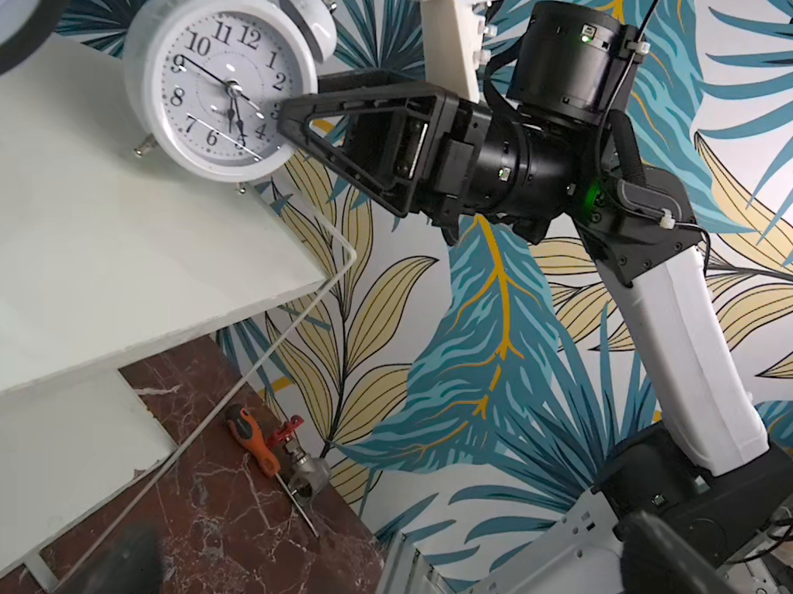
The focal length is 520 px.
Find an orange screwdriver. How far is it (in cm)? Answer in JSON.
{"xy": [244, 427], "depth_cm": 69.3}
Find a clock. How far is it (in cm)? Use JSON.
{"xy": [223, 51], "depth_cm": 24.2}
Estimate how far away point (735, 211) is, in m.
0.69
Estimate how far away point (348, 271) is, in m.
0.82
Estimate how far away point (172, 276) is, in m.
0.22
